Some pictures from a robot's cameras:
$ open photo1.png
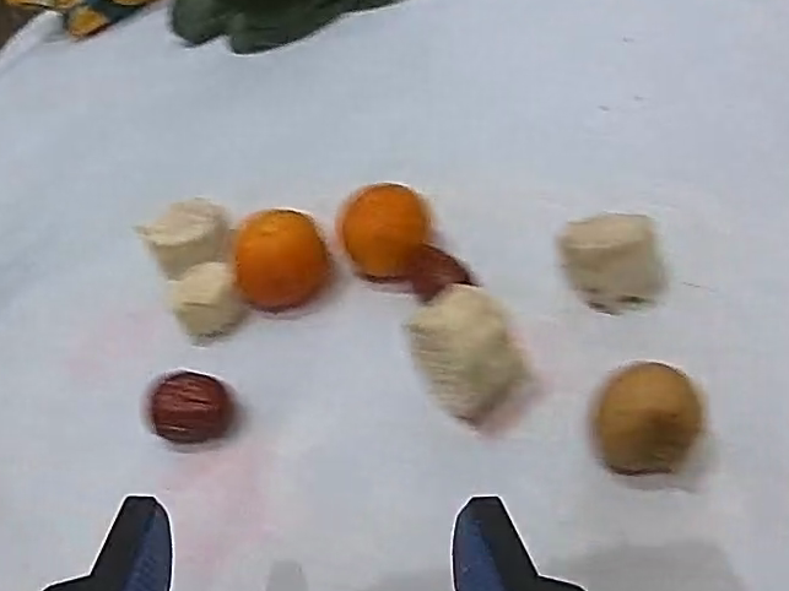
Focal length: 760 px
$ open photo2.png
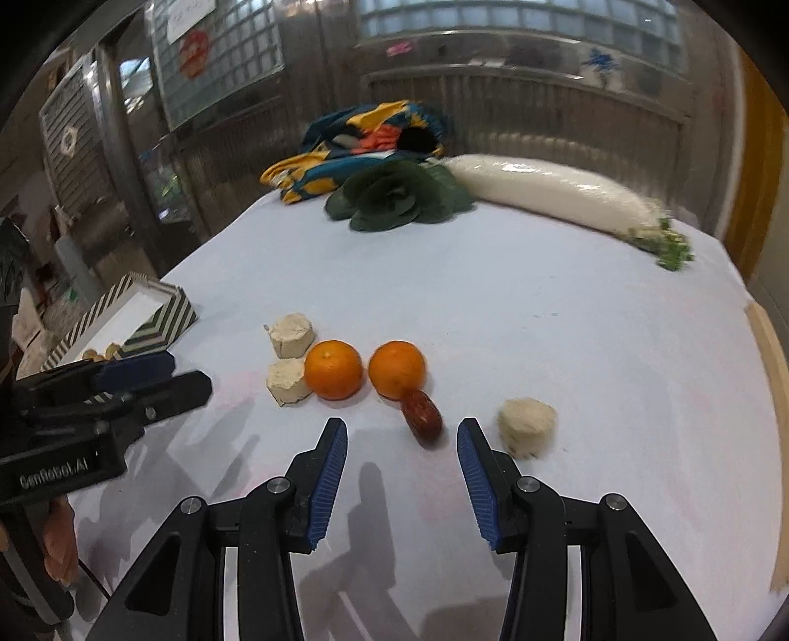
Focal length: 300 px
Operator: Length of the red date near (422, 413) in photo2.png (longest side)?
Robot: Approximately 2.8 cm.
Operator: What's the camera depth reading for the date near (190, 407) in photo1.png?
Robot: About 22.3 cm.
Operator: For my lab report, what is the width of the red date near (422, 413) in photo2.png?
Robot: I'd estimate 1.6 cm.
